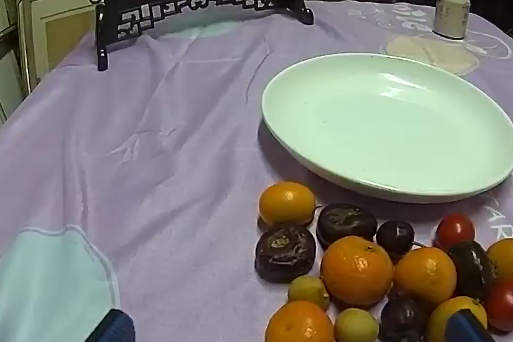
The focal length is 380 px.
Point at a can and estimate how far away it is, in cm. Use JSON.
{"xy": [451, 2], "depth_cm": 57.8}
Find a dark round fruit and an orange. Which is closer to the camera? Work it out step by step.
Dark round fruit: pixel (286, 249), depth ≈ 24.5 cm
Orange: pixel (355, 269), depth ≈ 21.9 cm
Comparison: 21.9 < 24.5
Answer: orange
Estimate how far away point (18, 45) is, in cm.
123.4
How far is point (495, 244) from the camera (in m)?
0.236
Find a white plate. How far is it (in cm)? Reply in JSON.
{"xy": [386, 126], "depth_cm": 37.5}
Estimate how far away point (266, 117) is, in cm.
32.8
